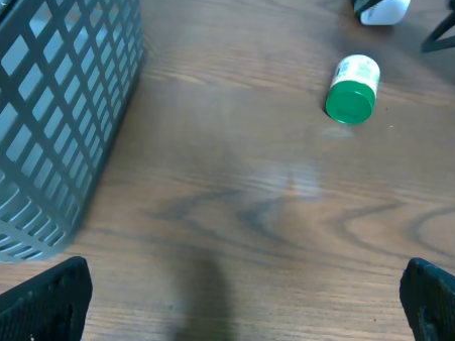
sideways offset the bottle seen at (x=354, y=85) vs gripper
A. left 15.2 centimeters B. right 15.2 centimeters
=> B. right 15.2 centimeters
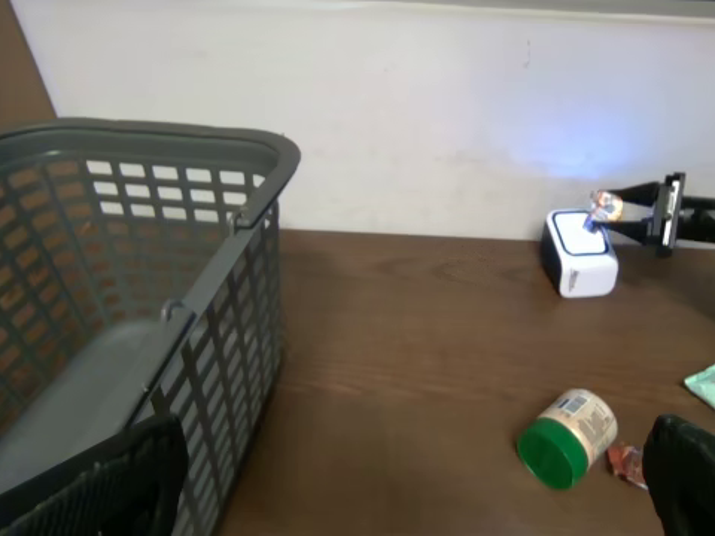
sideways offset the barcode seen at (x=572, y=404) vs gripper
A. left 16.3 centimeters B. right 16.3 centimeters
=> B. right 16.3 centimeters
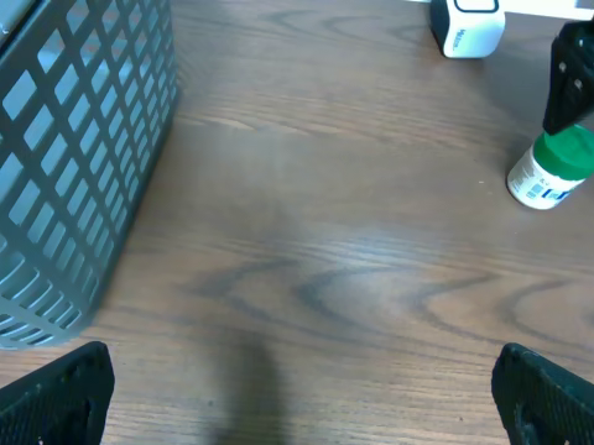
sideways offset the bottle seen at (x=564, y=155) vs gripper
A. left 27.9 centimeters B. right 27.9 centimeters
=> B. right 27.9 centimeters
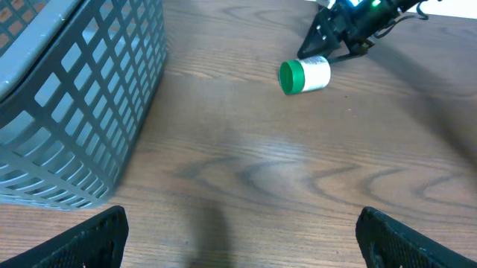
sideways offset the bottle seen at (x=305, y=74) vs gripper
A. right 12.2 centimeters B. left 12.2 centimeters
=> A. right 12.2 centimeters
